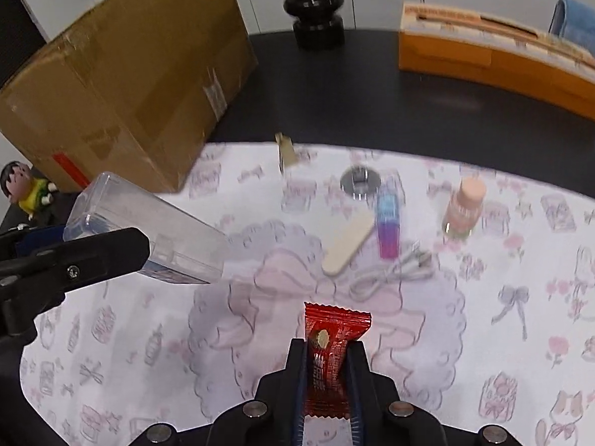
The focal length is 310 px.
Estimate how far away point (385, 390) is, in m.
0.093
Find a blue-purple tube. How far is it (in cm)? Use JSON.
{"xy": [389, 224], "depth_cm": 24.6}
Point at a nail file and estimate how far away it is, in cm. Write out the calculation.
Position in the image: (347, 244)
Edges: (324, 273), (372, 211)
Span in pixels = sqrt((372 - 324)^2 + (273 - 211)^2) = 78 px
Real span ≈ 6.8 cm
Depth = focal length * real span / span in pixels = 310 * 6.8 / 78 = 27.0 cm
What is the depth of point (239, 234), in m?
0.284
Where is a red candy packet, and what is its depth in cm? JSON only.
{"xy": [331, 349], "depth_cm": 11.5}
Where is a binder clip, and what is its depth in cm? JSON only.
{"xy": [285, 151], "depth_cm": 28.9}
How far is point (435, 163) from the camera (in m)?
0.287
